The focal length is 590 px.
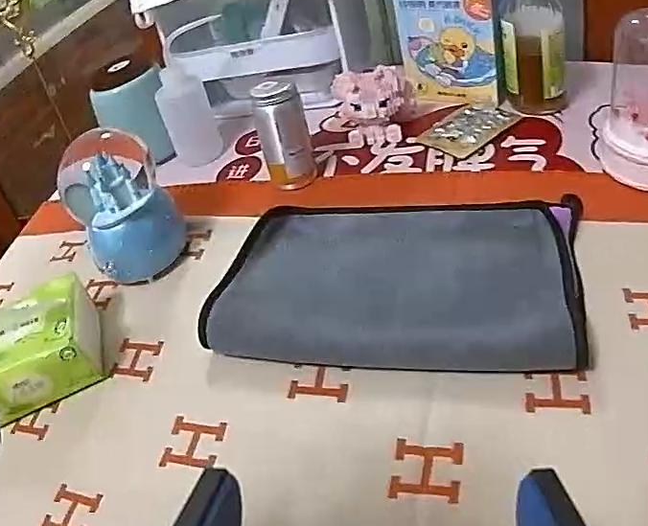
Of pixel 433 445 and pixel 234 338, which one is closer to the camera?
pixel 433 445

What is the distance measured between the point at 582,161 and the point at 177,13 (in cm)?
53.5

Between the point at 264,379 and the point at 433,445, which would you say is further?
the point at 264,379

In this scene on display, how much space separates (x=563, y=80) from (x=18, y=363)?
24.93 inches

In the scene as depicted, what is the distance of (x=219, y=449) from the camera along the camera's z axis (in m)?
0.405

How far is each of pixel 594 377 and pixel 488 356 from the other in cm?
7.9

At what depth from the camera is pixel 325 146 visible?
0.689 m

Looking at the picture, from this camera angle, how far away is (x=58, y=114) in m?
1.156

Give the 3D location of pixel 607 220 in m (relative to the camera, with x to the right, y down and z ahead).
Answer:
(0.256, -0.043, 0.490)

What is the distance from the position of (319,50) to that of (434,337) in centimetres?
43.4

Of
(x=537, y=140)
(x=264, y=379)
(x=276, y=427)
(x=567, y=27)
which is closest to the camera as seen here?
(x=276, y=427)

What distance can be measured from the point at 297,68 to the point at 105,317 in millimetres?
385

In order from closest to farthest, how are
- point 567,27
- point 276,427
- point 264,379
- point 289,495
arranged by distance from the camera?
point 289,495
point 276,427
point 264,379
point 567,27

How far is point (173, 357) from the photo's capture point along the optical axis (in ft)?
1.590

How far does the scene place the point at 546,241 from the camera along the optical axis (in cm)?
46.9

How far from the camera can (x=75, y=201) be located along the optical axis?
1.757ft

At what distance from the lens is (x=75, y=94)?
43.76 inches

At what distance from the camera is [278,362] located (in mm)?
454

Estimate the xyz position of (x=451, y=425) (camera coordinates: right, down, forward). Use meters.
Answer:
(0.085, 0.109, 0.377)

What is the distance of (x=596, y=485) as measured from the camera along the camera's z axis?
318 millimetres

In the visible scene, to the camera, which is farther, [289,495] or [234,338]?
[234,338]

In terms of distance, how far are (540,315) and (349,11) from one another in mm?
473

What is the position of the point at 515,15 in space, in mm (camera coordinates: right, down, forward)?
(204, -279, 587)
